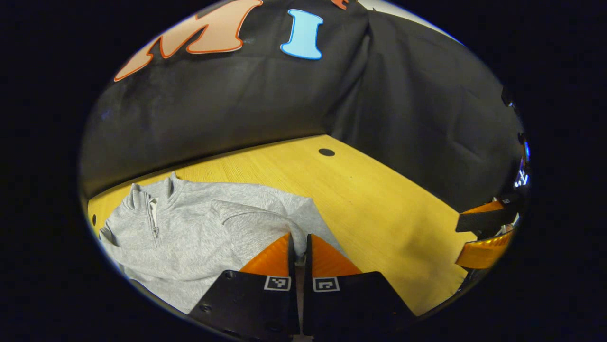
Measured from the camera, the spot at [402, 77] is 0.37 m away.
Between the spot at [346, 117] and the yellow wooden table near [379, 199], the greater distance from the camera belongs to the spot at [346, 117].
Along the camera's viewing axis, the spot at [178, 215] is 0.17 m out.
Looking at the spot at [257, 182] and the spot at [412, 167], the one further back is the spot at [412, 167].
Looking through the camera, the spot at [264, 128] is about 0.39 m away.
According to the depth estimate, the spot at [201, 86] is 0.21 m from the camera.
